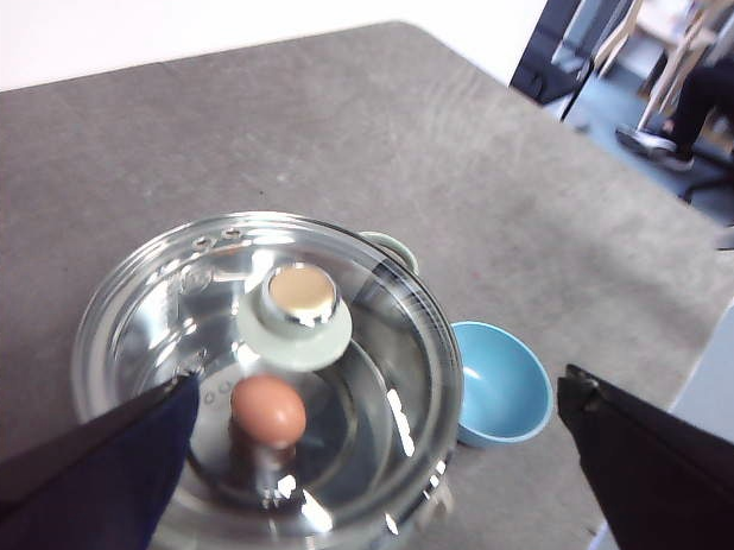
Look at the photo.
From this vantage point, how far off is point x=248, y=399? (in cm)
Seen from the camera, point x=248, y=399 lies at a depth of 38.7 centimeters.
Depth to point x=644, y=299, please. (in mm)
From where the picture was taken, point x=644, y=299 is about 676 millimeters away.
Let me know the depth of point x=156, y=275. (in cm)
From the viewpoint of this photo, point x=156, y=275 is 37.9 centimeters away.
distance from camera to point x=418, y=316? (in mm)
The z-distance from the camera to point x=418, y=316 is 412 millimeters.
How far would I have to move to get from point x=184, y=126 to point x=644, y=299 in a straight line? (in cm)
The segment joining point x=184, y=126 and point x=644, y=299 has a length of 62.5 centimeters.
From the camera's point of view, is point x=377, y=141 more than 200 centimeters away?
No.
